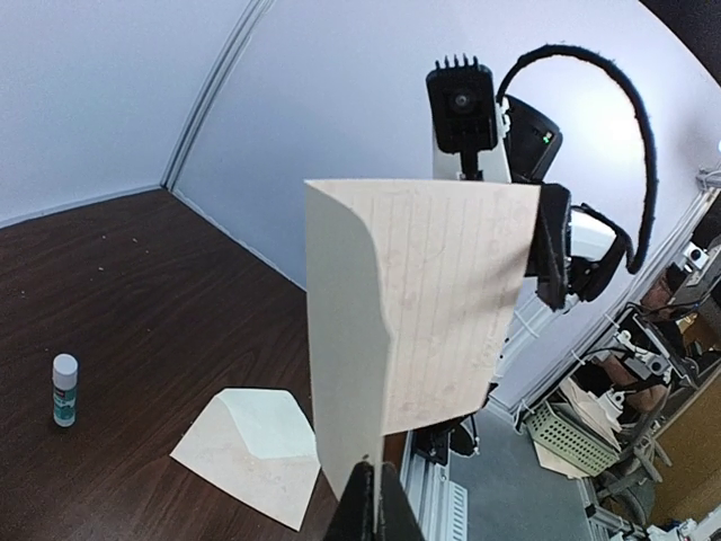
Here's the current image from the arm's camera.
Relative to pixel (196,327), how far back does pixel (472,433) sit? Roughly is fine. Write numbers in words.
One hundred sixty-six millimetres
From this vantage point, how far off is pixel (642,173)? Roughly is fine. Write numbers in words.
Six hundred twenty-three millimetres
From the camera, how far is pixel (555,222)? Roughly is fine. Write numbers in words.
One hundred seventy-seven millimetres
